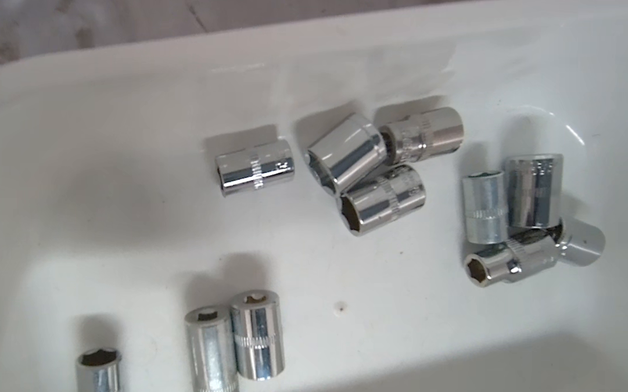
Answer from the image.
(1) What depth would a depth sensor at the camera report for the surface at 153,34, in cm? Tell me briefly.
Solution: Somewhere near 12.6 cm.
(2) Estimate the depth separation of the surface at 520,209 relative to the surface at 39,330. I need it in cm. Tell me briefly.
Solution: Roughly 4.6 cm.
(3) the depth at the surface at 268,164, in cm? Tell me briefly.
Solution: Roughly 13.1 cm from the viewpoint.
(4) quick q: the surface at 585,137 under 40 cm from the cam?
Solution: Yep
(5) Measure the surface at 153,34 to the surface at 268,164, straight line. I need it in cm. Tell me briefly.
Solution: Straight line: 5.5 cm.
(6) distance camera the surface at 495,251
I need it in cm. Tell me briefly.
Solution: Depth: 15.9 cm.
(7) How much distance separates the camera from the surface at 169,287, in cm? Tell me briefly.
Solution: Its depth is about 12.9 cm.
